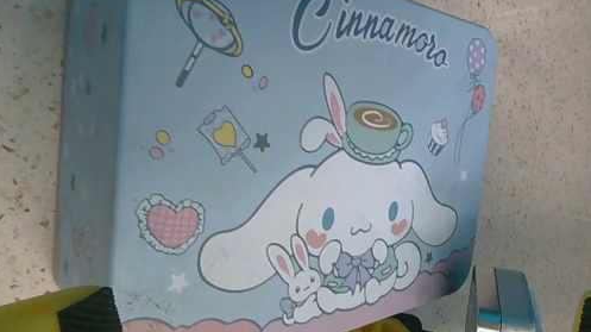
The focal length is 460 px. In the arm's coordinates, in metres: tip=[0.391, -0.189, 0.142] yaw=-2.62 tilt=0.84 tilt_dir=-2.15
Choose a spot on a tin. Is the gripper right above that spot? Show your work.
Tin: at (277, 156)
Going straight down, the gripper lands at: (209, 245)
Gap right in the image ≈ 0.024 m
Gap up in the image ≈ 0.023 m
Image right, in the arm's axes = (cos(yaw), sin(yaw)) = (cos(-2.62), sin(-2.62)) = (-0.867, -0.498)
Image up, in the arm's axes = (-sin(yaw), cos(yaw)) = (0.498, -0.867)
Move = gap right · image right + gap up · image up = 0.024 · (-0.867, -0.498) + 0.023 · (0.498, -0.867) = (-0.009, -0.032) m
Target = tip + move = (0.391, -0.189) + (-0.009, -0.032) = (0.382, -0.221) m
Distance to move = √((-0.009)² + (-0.032)²) = 0.033 m
Lined up (within 0.02 m)? 0.033 ≥ 0.02, so no
